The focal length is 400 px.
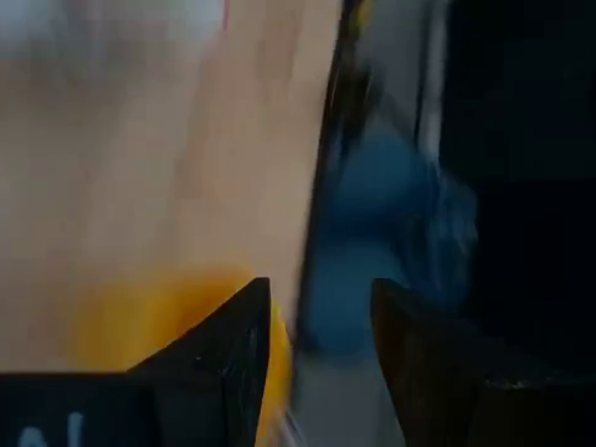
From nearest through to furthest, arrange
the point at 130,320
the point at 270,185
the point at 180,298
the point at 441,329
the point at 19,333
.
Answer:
the point at 441,329
the point at 19,333
the point at 130,320
the point at 180,298
the point at 270,185

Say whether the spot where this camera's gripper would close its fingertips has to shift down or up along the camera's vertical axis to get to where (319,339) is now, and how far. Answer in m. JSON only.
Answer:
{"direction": "down", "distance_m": 0.092}

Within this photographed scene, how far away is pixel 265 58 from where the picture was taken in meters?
0.349

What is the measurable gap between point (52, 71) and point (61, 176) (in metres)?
0.059

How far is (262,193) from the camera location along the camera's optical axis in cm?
34.1

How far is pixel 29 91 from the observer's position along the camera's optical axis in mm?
209

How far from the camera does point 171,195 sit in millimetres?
273

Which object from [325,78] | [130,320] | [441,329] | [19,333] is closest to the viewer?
[441,329]

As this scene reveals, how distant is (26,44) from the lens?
0.686 feet

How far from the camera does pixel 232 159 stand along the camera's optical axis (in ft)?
1.039

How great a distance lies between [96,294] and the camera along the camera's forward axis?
0.231m

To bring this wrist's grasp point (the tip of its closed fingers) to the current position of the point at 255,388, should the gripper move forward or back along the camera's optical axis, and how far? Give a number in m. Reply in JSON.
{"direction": "back", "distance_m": 0.028}

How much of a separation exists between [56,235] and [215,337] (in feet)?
0.621

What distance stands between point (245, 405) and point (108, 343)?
19.7cm

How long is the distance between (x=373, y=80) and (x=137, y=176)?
0.249 m

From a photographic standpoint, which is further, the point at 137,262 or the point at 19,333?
the point at 137,262

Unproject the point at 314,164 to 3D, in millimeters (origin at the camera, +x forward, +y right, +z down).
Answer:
(398, 16, -58)

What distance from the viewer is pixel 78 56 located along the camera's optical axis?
22.9cm

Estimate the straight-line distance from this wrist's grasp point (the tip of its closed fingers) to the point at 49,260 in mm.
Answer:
176

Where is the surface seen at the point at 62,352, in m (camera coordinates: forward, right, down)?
(0.216, -0.130, 0.071)

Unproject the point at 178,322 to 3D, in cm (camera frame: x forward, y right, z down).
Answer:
(27.2, -8.2, 6.8)

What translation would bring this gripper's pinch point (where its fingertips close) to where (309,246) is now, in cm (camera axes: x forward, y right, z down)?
(27.6, 0.3, 0.2)

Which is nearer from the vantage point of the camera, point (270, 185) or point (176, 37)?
point (176, 37)

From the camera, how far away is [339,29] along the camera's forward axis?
1.450 feet

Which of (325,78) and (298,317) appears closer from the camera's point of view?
(298,317)

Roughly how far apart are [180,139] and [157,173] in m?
0.032

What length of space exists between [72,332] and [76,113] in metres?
0.124
